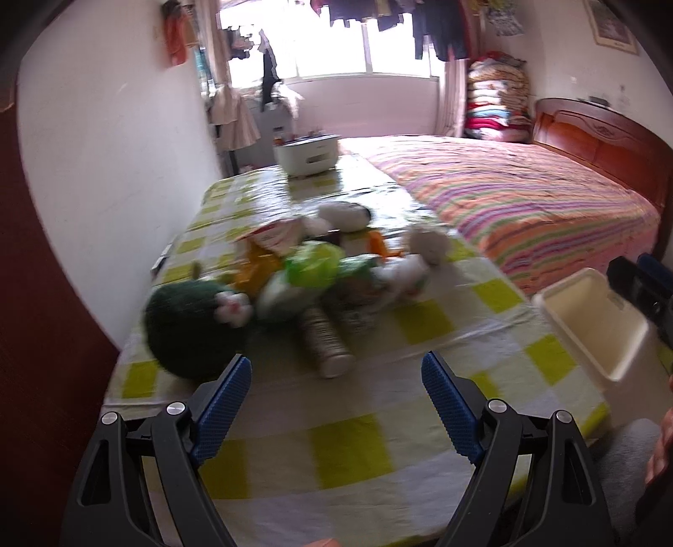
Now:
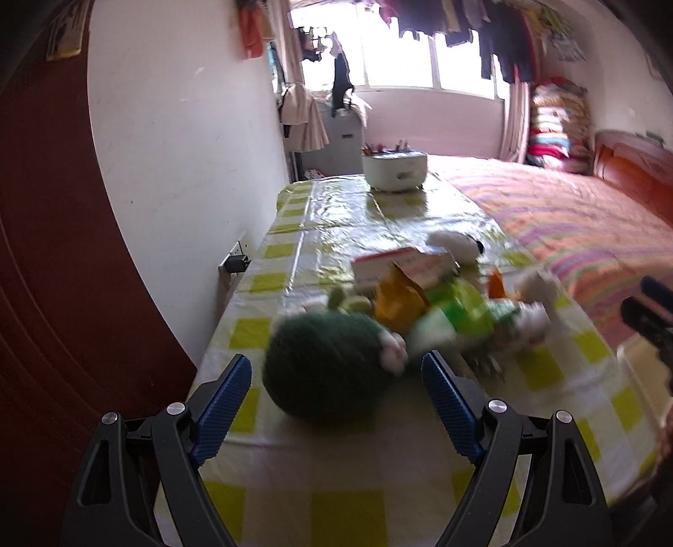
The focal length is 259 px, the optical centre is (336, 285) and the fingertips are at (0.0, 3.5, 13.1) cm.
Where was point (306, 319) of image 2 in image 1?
[162, 288]
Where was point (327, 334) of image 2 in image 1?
[174, 297]
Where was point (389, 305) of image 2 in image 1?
[248, 272]
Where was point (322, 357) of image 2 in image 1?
[168, 315]
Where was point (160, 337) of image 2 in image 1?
[94, 336]
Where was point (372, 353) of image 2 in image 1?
[211, 309]
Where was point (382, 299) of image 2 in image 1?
[244, 268]
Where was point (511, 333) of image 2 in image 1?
[374, 285]
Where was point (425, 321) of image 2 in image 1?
[273, 280]
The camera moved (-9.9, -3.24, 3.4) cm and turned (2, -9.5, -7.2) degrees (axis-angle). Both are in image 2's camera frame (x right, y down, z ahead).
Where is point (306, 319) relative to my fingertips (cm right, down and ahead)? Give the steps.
Same point in image 1: (162, 288)
Lens distortion: too large to triangulate
Depth by eye ~ 18.5 cm
Right of the camera = (x - centre x) * depth / focal length = (306 - 336) * 18.5 / 259 = -2.1 cm
Down from the camera = (y - centre y) * depth / focal length = (319 - 285) * 18.5 / 259 = 2.4 cm
Offset = (right, down, depth) - fingertips = (-2.1, 2.4, 18.5) - (0.0, 3.5, 13.1) = (-2.1, -1.1, 5.4) cm
Would the fingertips close on that exact spot? no
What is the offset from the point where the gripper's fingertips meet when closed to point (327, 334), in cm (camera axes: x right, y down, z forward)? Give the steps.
Same point in image 1: (174, 297)
Lens distortion: too large to triangulate
Depth by eye ~ 17.7 cm
Right of the camera = (x - centre x) * depth / focal length = (327 - 336) * 17.7 / 259 = -0.6 cm
Down from the camera = (y - centre y) * depth / focal length = (334 - 285) * 17.7 / 259 = 3.3 cm
Offset = (right, down, depth) - fingertips = (-0.6, 3.3, 17.7) - (0.0, 3.5, 13.1) = (-0.6, -0.2, 4.6) cm
Would the fingertips close on that exact spot? no
